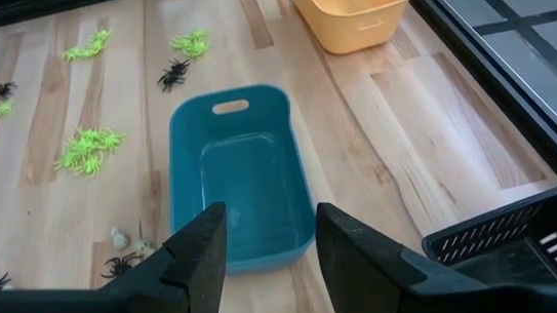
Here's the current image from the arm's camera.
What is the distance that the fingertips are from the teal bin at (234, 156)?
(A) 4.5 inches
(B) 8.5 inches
(B)
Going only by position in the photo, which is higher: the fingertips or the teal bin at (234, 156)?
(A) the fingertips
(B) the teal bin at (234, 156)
(B)
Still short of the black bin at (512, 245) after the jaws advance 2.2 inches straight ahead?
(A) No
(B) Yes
(B)
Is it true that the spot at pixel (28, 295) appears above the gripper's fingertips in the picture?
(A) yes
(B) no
(B)
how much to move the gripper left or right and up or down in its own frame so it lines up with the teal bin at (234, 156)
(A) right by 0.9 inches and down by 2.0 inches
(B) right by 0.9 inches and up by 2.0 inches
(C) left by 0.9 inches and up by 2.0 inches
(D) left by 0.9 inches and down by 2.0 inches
(D)
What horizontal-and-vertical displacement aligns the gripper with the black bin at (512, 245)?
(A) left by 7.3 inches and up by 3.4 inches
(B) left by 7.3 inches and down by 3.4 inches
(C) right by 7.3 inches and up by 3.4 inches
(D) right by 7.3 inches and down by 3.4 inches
(D)
